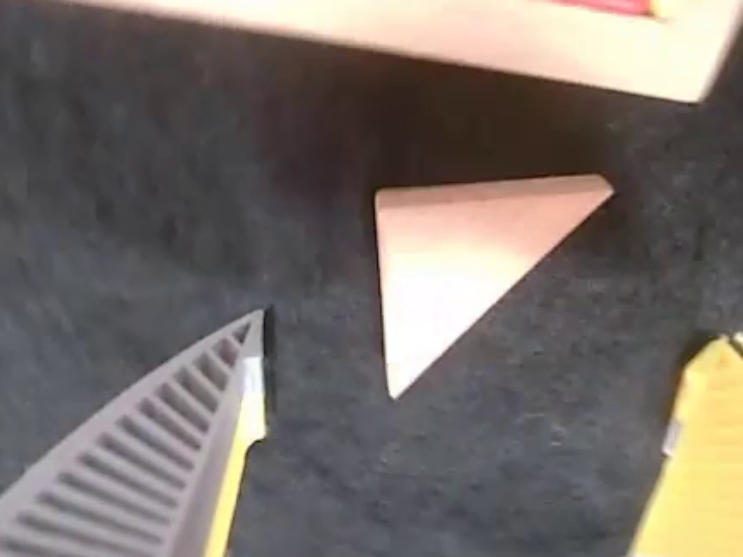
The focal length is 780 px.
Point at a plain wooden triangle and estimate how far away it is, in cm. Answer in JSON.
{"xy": [461, 252], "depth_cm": 12.4}
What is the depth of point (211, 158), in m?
0.121
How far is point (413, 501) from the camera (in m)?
0.150
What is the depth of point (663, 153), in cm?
12.0
